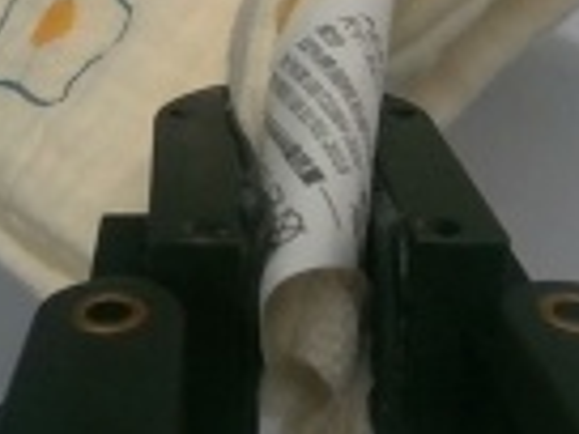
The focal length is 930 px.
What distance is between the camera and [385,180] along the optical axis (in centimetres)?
8.6

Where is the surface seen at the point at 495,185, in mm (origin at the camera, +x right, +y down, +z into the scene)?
(46, -8, 212)

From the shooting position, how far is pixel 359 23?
9.3 centimetres

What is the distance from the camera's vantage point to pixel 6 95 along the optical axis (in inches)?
5.19

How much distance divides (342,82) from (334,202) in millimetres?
12

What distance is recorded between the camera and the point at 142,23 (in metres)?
0.126

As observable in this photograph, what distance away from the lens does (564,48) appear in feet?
0.745

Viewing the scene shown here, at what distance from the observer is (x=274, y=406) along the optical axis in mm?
90

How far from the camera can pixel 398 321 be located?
78 mm

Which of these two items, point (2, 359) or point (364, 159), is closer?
point (364, 159)

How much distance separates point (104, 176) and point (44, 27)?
0.112 ft

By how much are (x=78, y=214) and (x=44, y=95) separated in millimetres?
23

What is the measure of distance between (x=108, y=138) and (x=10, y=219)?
0.020m

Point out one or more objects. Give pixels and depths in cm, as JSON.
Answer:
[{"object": "white care label", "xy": [321, 159], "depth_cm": 8.7}]

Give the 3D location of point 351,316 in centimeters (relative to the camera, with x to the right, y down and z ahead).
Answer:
(0.5, 0.9, 8.8)

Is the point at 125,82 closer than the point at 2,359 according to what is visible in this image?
Yes

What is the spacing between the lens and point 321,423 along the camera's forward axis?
92 millimetres
